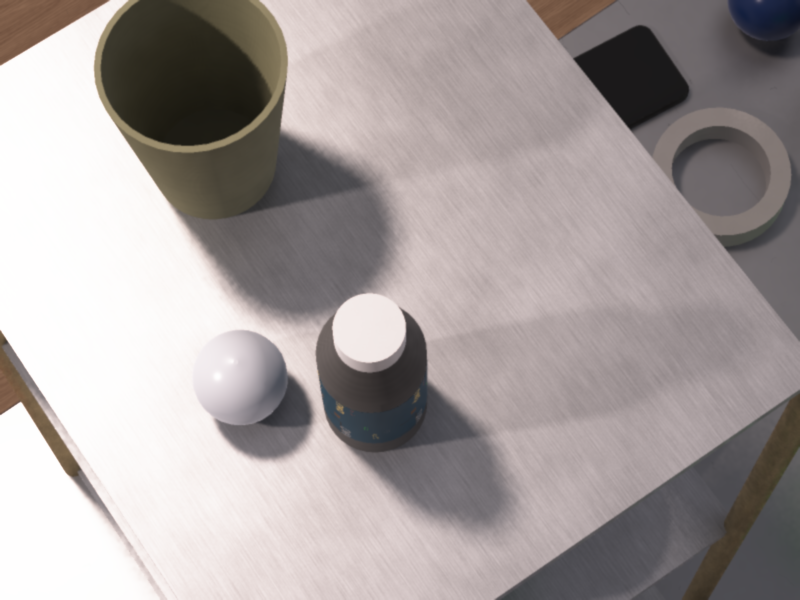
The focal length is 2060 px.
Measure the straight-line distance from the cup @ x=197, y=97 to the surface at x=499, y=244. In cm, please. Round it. 16 cm
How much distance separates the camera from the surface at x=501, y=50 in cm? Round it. 100 cm
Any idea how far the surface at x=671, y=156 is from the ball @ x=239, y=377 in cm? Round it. 76 cm
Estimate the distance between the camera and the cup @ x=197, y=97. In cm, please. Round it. 98 cm
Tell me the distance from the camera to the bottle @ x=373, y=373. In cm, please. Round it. 85 cm
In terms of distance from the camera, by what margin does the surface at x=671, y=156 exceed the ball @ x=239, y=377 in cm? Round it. 69 cm
